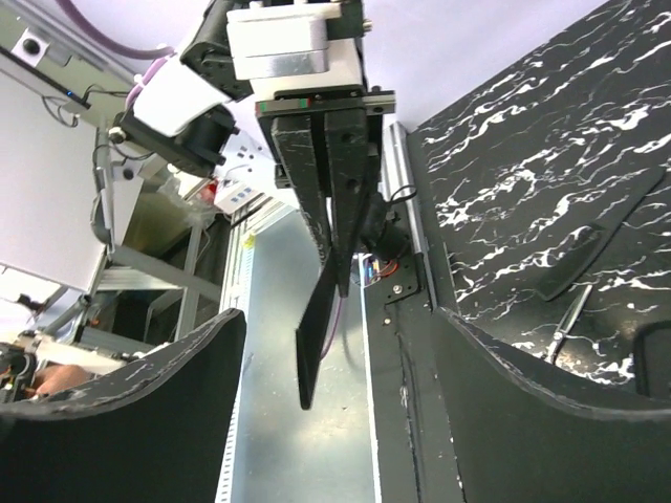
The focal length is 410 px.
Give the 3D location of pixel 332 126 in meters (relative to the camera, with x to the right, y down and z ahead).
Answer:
(-0.004, -0.070, 0.221)

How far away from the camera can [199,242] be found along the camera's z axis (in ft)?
9.436

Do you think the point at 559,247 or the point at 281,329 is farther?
the point at 281,329

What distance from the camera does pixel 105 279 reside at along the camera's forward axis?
2394 millimetres

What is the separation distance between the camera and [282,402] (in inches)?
29.76

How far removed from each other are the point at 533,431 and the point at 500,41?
0.808 meters

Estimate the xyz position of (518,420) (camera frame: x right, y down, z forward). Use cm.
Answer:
(3.3, 3.0, 7.5)

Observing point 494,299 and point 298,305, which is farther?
point 298,305

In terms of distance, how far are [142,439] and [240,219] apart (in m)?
1.148

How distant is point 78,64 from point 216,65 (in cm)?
61.7

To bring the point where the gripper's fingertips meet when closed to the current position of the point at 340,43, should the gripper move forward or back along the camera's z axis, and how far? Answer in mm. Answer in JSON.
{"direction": "forward", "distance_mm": 40}

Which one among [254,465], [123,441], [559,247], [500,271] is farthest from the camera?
[254,465]

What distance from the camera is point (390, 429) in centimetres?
58.1

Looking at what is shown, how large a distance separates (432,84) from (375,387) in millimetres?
574

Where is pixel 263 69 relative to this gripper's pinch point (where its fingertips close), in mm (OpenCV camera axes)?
(-32, -103, 35)

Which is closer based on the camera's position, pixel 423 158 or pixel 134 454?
pixel 134 454

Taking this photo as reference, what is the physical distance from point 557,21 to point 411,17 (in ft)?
0.799

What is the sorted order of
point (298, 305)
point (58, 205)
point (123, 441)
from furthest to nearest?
point (58, 205)
point (298, 305)
point (123, 441)

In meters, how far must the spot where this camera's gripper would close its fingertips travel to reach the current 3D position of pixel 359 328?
0.567

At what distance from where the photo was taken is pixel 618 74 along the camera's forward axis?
57.0cm

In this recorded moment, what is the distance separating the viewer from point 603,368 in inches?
17.34

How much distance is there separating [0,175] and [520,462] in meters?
2.491

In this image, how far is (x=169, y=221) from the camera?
3.048 metres

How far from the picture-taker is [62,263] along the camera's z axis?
202.4 cm

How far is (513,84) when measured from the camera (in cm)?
69.5

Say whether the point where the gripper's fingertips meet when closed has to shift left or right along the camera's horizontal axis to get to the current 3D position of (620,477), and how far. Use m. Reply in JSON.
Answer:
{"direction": "right", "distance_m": 0.038}

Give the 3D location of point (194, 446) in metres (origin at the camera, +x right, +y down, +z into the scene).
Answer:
(-0.034, 0.045, 0.097)
